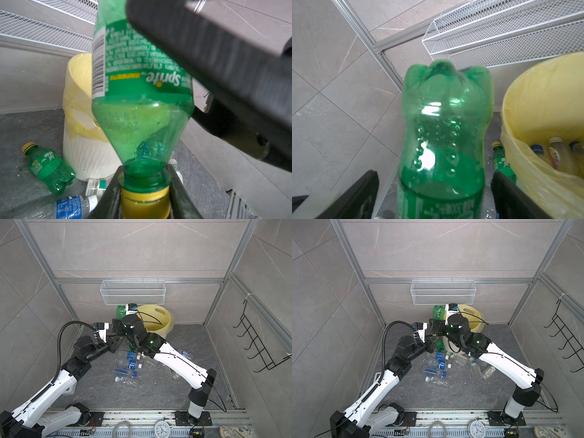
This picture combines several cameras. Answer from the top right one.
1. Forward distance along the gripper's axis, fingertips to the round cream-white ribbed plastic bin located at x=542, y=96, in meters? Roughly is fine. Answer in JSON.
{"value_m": 0.23}
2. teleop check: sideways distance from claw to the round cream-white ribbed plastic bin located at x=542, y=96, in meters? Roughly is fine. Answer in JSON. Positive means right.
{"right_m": 0.26}
